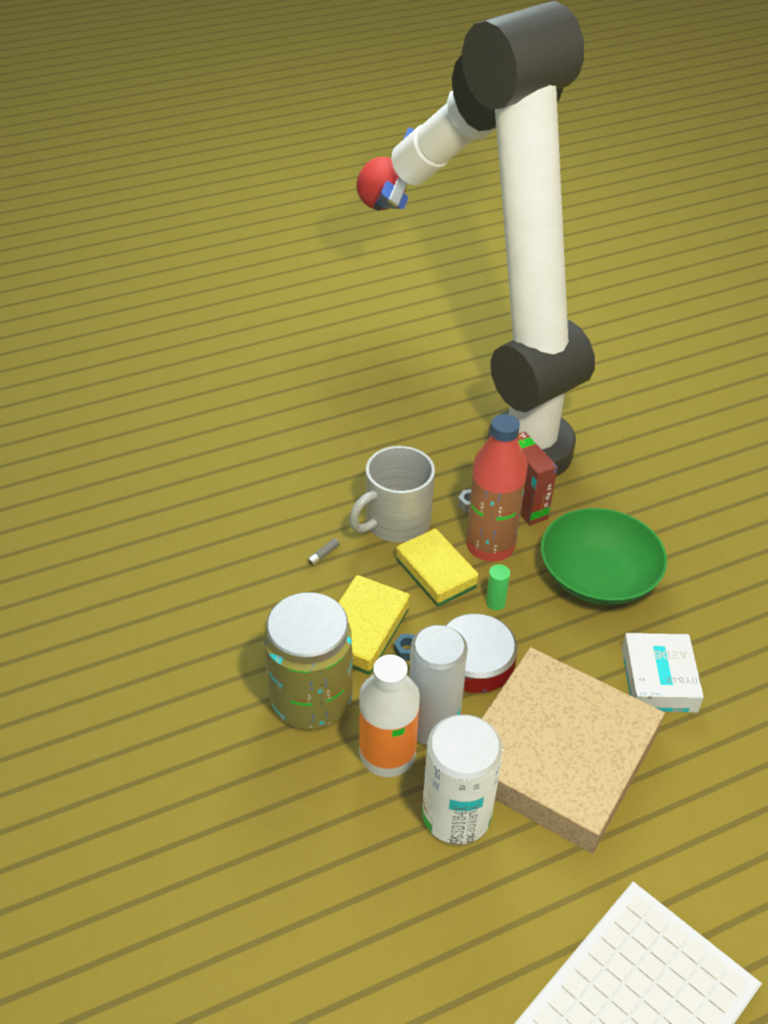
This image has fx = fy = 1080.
The actual distance between the can near [438, 675] and pixel [47, 990] is close to 42.6 cm.
The distance of the bottle near [497, 492] from the cylinder near [497, 587] is about 10.4 cm.
Of the pair the sponge near [437, 567] and the can near [438, 675], the one farther out is the sponge.
Comparing the cylinder near [497, 587] with pixel [91, 970], the object at greater depth is the cylinder near [497, 587].
Comparing how far the bottle near [497, 492] and pixel [712, 917] are from the camera, the nearer is pixel [712, 917].
The direct distance between pixel [519, 745] and pixel [541, 382] works out to 42.7 cm.
Between pixel [47, 990] and pixel [567, 401], the one closer to the camera is pixel [47, 990].
